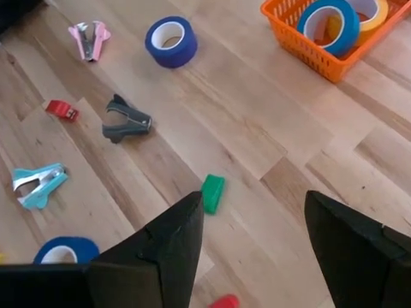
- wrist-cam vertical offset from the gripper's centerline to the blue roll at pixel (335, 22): Up by 0.084 m.
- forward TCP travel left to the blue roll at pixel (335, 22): 0.222 m.
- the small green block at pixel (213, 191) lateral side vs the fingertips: Left.
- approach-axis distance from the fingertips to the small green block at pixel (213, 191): 0.150 m.
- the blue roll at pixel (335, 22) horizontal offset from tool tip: Right by 0.096 m.
